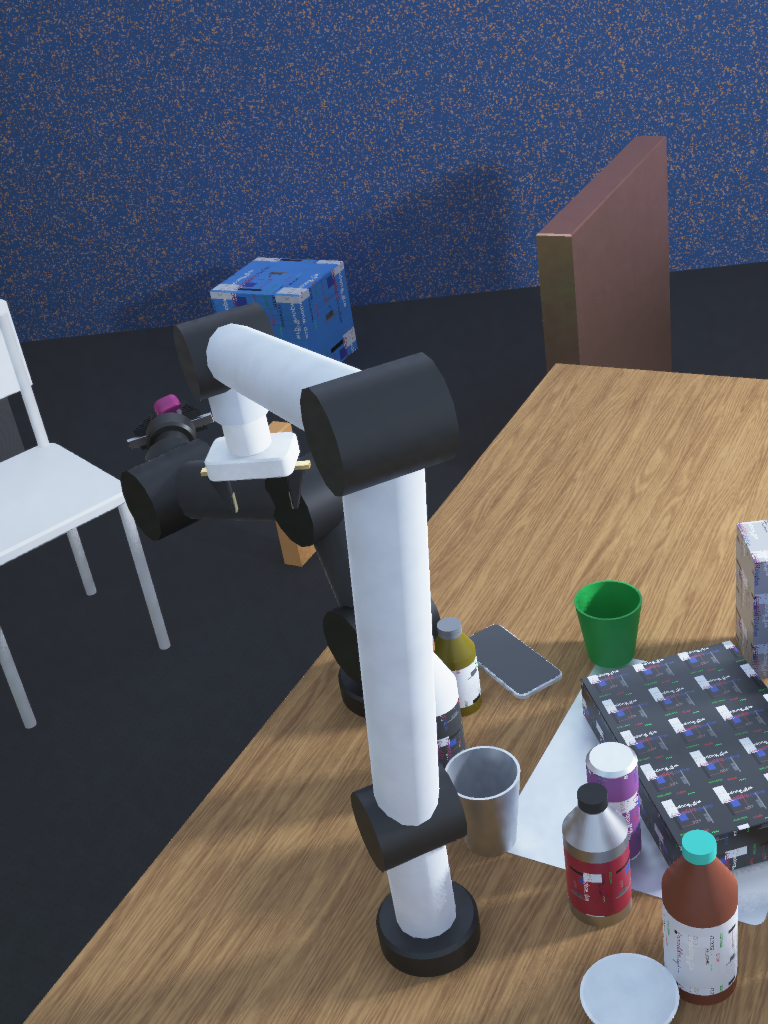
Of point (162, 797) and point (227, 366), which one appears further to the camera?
point (162, 797)

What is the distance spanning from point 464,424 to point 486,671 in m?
2.321

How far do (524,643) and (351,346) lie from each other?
293.7 cm

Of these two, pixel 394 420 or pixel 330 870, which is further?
pixel 330 870

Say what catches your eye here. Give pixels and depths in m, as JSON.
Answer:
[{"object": "phone", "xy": [513, 662], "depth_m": 1.633}, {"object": "box", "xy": [752, 594], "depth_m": 1.490}]

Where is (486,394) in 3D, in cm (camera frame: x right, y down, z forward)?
(33.8, -38.7, 405.5)

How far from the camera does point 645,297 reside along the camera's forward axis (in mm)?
3554

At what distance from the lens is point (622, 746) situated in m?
1.289

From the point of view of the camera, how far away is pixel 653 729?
1413 mm

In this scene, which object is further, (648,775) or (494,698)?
(494,698)

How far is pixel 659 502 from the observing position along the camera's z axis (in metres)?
1.931

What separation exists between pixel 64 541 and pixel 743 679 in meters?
2.560

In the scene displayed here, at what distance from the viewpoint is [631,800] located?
128.1 centimetres

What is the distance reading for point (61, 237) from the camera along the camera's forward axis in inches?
189.68

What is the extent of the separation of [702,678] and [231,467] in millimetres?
621

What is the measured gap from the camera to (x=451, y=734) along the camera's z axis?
4.617 ft

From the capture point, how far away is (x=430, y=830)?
115.8 centimetres

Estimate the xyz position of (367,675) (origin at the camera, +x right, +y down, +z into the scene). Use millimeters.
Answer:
(-14, 136, 1025)
